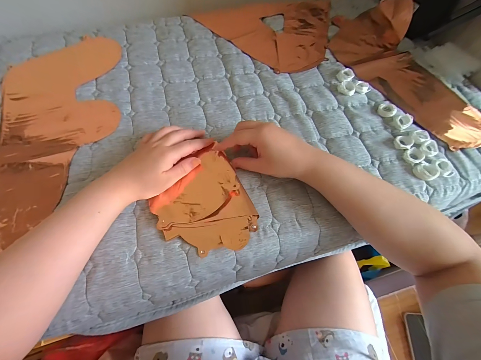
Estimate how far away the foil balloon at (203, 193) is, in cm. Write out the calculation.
Endpoints: (190, 155), (242, 248)
Physical size ≈ 15.8 cm
Size in the image = sqrt((242 - 190)^2 + (248 - 155)^2) = 107 px
Focal length ≈ 220 px
Depth = focal length * physical size / size in the image = 220 * 15.8 / 107 = 32.5 cm
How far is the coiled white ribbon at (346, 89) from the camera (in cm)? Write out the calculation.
Endpoints: (336, 87), (355, 87)
Physical size ≈ 3.7 cm
Size in the image = 355 - 336 = 19 px
Depth = focal length * physical size / size in the image = 220 * 3.7 / 19 = 42.8 cm
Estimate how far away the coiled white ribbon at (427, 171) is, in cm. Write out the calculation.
Endpoints: (412, 167), (439, 175)
Physical size ≈ 4.5 cm
Size in the image = sqrt((439 - 412)^2 + (175 - 167)^2) = 28 px
Depth = focal length * physical size / size in the image = 220 * 4.5 / 28 = 35.4 cm
